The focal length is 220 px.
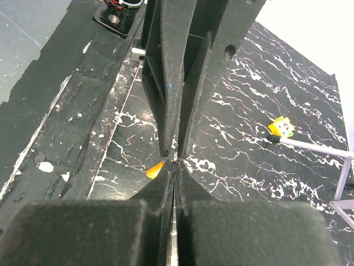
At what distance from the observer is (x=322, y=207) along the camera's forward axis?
1.754 feet

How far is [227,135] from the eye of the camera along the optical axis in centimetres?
46.6

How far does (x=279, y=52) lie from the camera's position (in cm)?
69.5

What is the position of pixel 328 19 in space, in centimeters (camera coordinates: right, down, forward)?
(48.7, -37.0, 69.2)

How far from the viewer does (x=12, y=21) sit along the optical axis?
1.103 feet

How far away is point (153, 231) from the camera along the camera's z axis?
0.05 metres

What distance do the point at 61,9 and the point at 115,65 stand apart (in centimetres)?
13.4

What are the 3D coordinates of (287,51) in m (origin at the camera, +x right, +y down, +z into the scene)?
(0.365, -0.277, 0.716)

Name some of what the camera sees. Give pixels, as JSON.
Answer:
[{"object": "orange key", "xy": [155, 169]}]

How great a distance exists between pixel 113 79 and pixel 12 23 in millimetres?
169

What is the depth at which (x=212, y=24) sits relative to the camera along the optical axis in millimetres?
140

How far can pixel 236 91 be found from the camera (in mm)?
529

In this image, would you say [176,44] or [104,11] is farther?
[104,11]

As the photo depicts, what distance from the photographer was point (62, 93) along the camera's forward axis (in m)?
0.34

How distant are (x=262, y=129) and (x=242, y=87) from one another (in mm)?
116

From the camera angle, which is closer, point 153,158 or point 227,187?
point 153,158

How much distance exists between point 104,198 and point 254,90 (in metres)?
0.45
